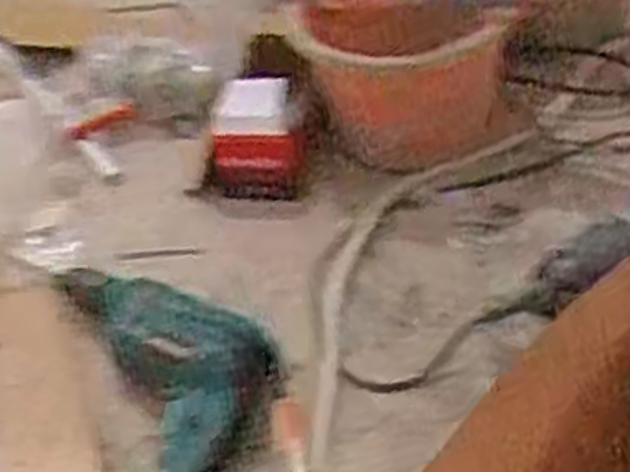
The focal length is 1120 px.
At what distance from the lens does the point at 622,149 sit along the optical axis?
43.34 inches

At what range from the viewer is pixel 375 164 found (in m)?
1.149

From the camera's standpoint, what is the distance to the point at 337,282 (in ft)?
3.372

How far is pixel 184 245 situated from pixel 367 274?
0.198 metres

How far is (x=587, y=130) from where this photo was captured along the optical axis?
3.680 ft

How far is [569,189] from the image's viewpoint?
108.6 cm

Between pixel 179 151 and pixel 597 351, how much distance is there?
81.0 cm

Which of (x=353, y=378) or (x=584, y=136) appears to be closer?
(x=353, y=378)

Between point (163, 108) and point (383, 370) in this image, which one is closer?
point (383, 370)

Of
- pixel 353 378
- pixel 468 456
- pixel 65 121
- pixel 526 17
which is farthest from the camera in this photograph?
pixel 65 121

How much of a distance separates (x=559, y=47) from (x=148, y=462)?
596mm

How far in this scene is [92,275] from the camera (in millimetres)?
1058

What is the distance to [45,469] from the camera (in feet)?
2.960

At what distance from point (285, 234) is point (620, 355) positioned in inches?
25.40

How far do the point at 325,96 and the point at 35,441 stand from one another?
427 mm

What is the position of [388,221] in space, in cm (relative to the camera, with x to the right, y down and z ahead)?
(7.2, -1.4, 108.3)

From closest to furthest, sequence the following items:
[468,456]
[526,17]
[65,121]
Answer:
[468,456]
[526,17]
[65,121]

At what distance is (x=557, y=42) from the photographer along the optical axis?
45.13 inches

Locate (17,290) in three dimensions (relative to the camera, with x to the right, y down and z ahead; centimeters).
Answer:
(-27.3, 5.0, 103.4)

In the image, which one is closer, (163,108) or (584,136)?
(584,136)

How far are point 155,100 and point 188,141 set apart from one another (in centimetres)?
6.8

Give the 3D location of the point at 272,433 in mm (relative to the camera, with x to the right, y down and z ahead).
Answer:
(-35, 161, 909)

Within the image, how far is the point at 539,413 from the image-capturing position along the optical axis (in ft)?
1.523
